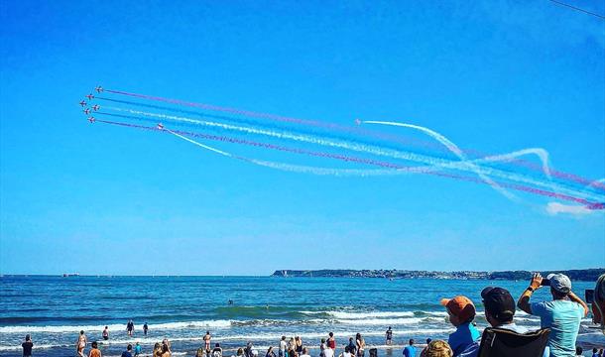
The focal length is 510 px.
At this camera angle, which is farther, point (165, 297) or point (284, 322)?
point (165, 297)

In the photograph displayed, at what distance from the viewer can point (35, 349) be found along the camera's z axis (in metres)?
29.8

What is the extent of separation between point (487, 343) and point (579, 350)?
65.9ft

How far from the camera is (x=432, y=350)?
333cm

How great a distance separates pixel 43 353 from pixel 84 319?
66.9ft

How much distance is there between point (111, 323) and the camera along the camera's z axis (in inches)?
1759

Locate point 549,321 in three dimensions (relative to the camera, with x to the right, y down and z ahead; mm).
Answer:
(1982, 1148, 4078)

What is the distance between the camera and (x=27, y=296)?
7800 cm

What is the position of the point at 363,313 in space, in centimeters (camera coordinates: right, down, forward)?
(674, 1497, 5628)

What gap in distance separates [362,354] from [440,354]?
24016 mm

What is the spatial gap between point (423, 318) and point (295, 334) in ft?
58.7

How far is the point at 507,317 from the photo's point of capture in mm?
3439

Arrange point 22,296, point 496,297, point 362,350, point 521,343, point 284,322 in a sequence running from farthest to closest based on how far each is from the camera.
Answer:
point 22,296 → point 284,322 → point 362,350 → point 496,297 → point 521,343

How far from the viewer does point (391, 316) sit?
5338 centimetres

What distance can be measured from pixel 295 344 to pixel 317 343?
27.0 ft

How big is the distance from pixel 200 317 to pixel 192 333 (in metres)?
12.2

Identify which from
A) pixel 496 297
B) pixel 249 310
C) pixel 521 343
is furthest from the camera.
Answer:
pixel 249 310

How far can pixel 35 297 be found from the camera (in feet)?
251

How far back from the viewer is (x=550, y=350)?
4.06m

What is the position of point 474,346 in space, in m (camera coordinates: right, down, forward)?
(1.04, 1.02, 3.08)

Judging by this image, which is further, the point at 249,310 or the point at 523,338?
the point at 249,310

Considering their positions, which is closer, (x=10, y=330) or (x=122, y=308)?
(x=10, y=330)

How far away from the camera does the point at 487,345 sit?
2.89 meters
